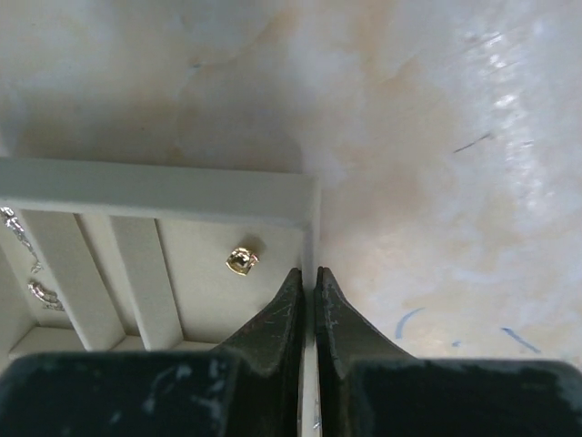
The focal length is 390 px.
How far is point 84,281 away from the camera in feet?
0.537

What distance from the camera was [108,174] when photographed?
0.433 feet

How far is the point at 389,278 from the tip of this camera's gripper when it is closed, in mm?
39

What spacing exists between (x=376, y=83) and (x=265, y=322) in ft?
0.288

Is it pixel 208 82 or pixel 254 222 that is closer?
pixel 254 222

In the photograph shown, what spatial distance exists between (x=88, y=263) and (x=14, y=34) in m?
0.086

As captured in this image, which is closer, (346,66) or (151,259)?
(346,66)

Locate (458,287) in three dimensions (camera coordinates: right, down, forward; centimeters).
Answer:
(7.3, 3.0, 16.4)

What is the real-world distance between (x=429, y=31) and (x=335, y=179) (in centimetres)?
6.0

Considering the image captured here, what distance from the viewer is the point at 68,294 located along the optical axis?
0.158m

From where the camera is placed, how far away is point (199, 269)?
162 mm

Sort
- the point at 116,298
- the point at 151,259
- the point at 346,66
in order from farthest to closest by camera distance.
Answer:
the point at 116,298 → the point at 151,259 → the point at 346,66

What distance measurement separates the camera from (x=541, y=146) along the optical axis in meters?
0.133

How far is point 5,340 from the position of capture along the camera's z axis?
0.173 m

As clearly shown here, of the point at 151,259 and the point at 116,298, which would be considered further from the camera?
the point at 116,298

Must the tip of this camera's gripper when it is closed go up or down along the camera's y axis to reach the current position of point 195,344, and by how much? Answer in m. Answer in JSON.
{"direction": "down", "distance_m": 0.037}

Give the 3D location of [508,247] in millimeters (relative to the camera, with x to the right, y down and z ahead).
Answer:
(88, 12, 152)

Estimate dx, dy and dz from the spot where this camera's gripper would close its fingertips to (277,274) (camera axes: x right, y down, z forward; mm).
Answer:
(-13, 1, 8)

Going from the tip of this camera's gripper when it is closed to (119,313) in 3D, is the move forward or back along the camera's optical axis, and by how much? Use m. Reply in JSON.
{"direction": "forward", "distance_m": 0.033}

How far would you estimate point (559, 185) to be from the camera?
138mm

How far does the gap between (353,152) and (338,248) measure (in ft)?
0.137

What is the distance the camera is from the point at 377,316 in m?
0.177

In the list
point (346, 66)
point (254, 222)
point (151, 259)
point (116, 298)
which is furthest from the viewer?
point (116, 298)

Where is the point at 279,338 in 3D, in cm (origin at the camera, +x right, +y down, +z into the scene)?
(-0.2, 2.5, 8.2)

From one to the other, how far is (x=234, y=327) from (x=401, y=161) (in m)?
0.102

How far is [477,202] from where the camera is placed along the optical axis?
0.146 m

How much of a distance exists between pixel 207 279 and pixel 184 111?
0.217ft
